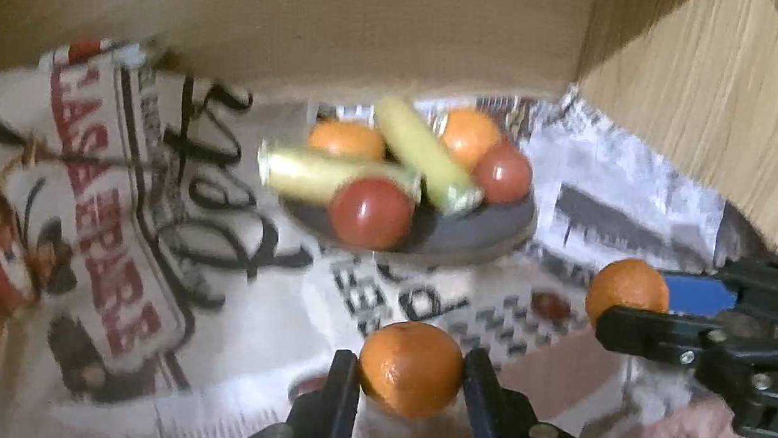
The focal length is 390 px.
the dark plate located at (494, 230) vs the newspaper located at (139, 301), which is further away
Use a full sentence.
Looking at the dark plate located at (494, 230) and the newspaper located at (139, 301), the one further back is the dark plate.
